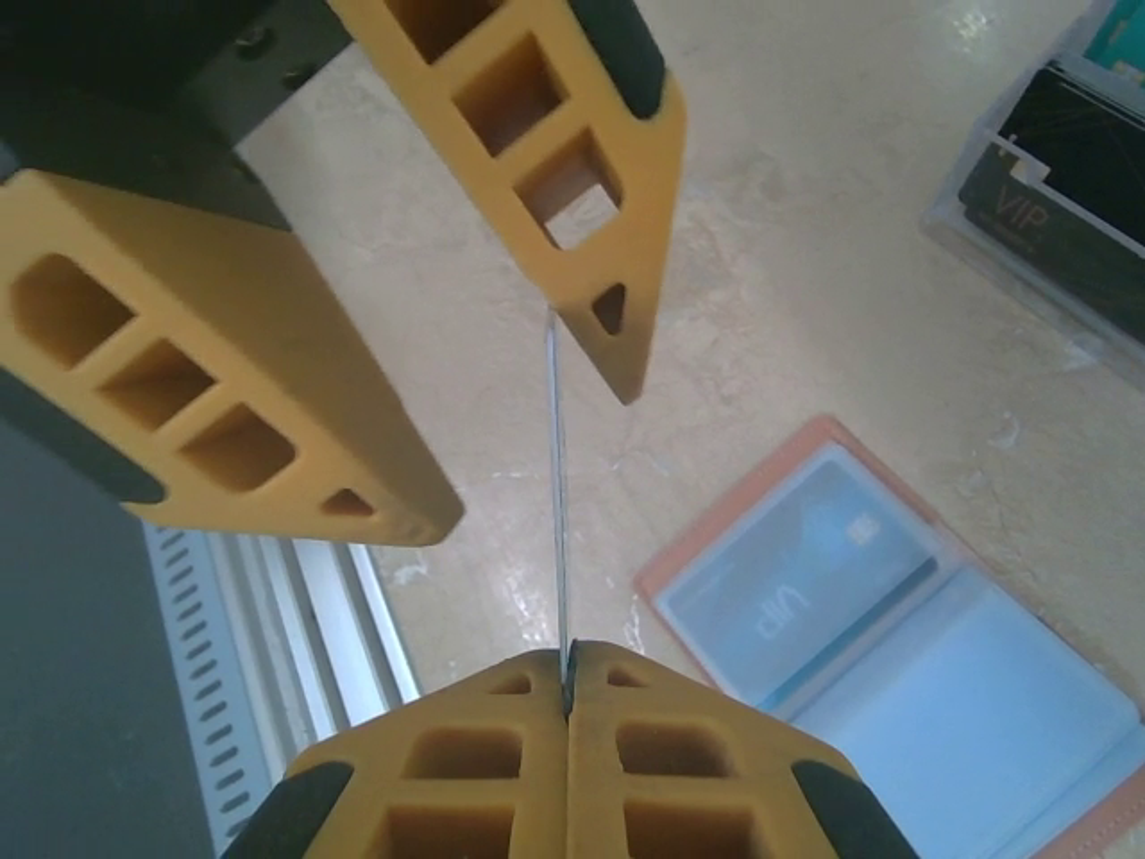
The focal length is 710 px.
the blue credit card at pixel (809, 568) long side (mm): 96
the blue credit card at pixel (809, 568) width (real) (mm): 59
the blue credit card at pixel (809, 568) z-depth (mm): 264
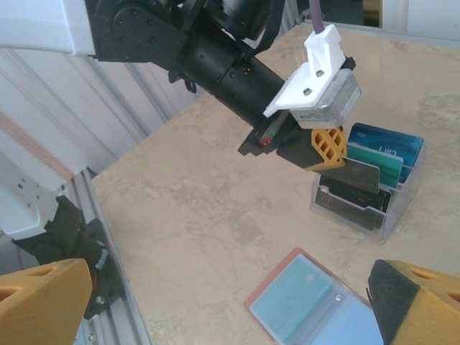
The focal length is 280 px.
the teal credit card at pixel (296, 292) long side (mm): 95
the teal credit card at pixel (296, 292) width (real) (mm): 58
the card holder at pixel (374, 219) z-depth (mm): 339
